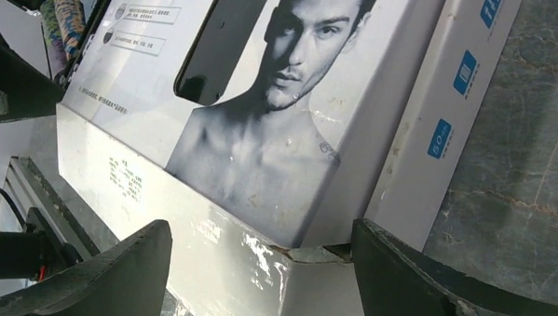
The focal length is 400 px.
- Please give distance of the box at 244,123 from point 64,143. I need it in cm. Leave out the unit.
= 20.2
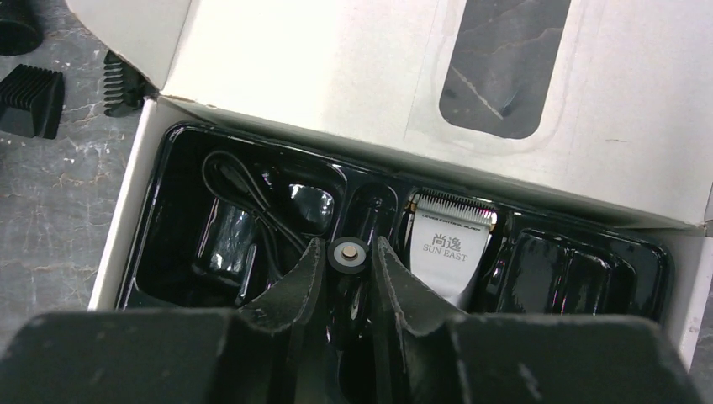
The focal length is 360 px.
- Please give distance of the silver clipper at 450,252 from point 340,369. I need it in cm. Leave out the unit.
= 7.9
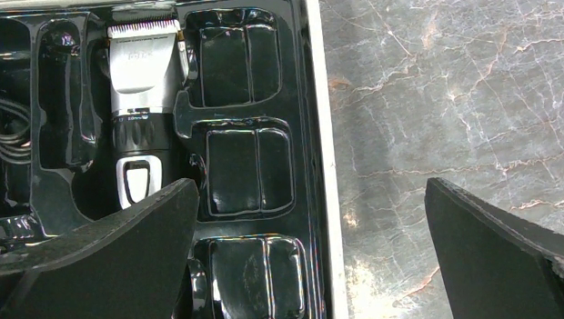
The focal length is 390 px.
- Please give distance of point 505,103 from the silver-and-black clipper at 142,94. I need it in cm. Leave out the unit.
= 22.4
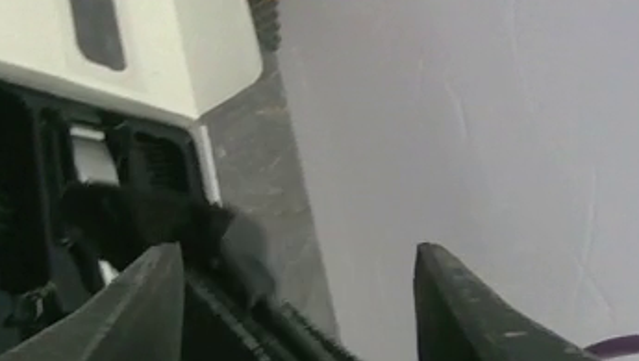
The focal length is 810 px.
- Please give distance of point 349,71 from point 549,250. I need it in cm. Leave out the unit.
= 27.8
